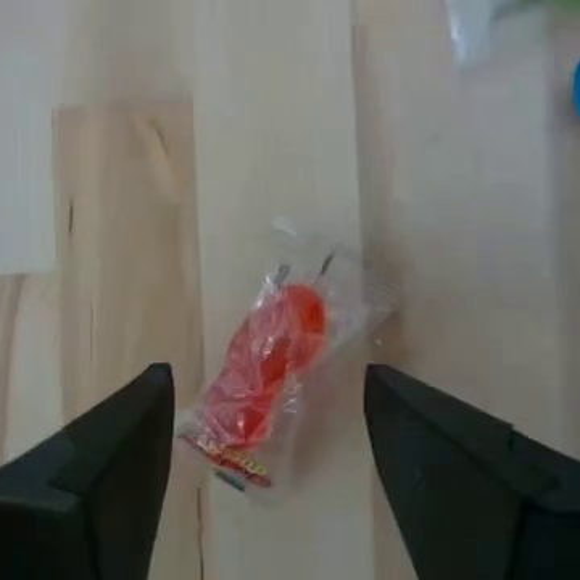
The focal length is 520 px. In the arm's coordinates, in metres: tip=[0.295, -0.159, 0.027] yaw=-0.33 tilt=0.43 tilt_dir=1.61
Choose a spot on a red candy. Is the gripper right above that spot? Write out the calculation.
Red candy: pixel (265, 369)
Spot straight below the gripper: (279, 373)
Error right in the picture ~ -0.003 m
Error up in the picture ~ 0.001 m
Picture right, in the arm's axes = (cos(yaw), sin(yaw)) = (cos(-0.33), sin(-0.33)) = (0.946, -0.324)
Picture up, in the arm's axes = (-sin(yaw), cos(yaw)) = (0.324, 0.946)
Move = error right * picture right + error up * picture up = -0.003 * (0.946, -0.324) + 0.001 * (0.324, 0.946) = (-0.003, 0.002) m
Goal = tip + move = (0.295, -0.159) + (-0.003, 0.002) = (0.292, -0.157) m
Length of the move = sqrt((-0.003)**2 + 0.002**2) = 0.004 m
Lined up (within 0.02 m)? 0.004 < 0.02, so yes
